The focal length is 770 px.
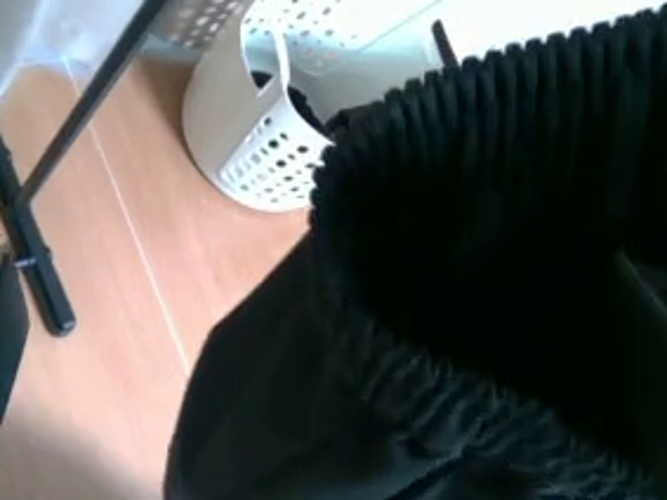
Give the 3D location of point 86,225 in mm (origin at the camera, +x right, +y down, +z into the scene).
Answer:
(-405, -41, 1227)

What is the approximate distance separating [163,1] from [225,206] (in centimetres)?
71.8

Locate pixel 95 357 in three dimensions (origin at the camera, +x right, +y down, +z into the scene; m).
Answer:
(-0.374, 0.168, 1.164)

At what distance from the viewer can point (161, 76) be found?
140.8 centimetres

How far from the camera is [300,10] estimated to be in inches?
55.97

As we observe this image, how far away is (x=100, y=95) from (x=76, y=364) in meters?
0.48

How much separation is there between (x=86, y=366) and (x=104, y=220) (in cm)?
25.0

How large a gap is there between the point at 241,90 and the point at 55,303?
1.401ft

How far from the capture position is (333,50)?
1.50 meters

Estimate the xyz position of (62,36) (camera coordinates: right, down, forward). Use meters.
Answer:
(-0.432, -0.339, 1.211)

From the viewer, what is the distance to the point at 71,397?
1123 mm

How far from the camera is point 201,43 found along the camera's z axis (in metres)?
1.40

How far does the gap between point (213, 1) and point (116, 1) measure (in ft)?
0.68

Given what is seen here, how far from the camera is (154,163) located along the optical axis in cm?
134.0

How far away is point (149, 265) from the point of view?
1269mm

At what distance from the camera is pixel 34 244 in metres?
1.13

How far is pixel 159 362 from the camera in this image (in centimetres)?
122.6
